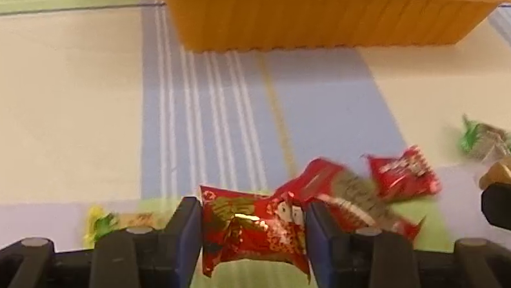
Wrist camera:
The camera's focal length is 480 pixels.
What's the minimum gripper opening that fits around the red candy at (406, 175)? 0.022 metres
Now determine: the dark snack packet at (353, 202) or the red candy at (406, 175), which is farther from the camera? the red candy
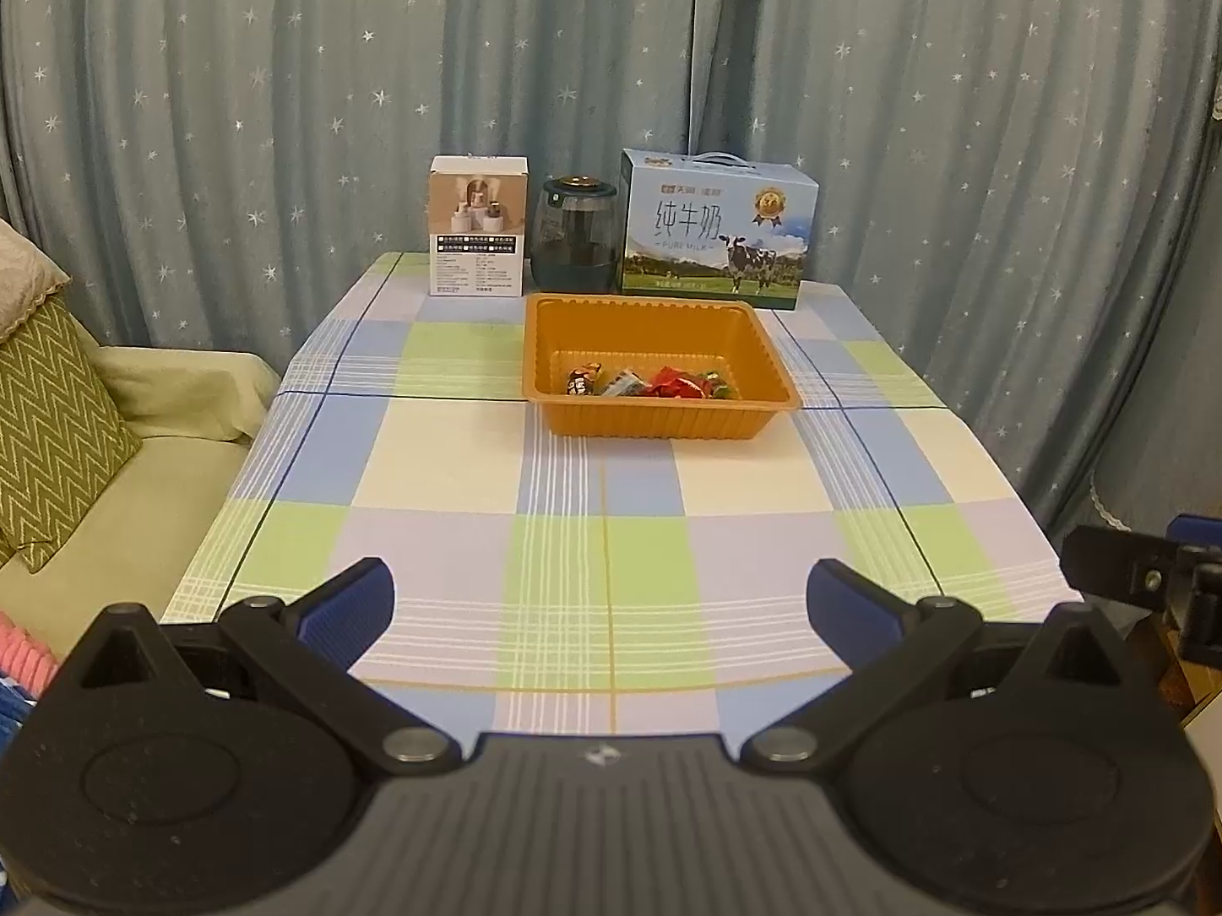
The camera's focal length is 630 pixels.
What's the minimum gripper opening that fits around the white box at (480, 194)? 0.131 metres
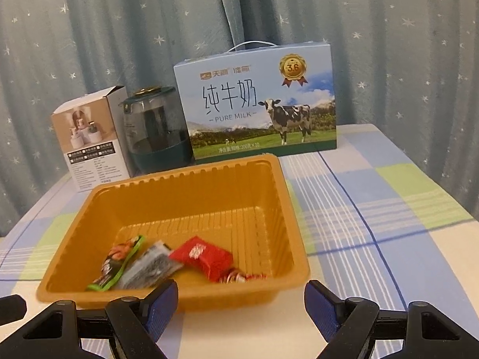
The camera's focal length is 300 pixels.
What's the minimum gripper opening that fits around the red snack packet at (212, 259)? 0.029 metres
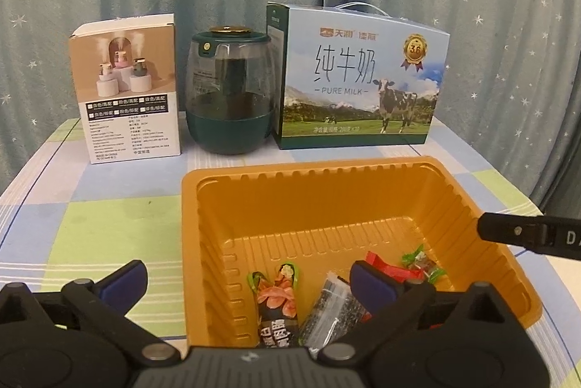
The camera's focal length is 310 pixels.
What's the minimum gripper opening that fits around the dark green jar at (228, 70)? 0.114 metres
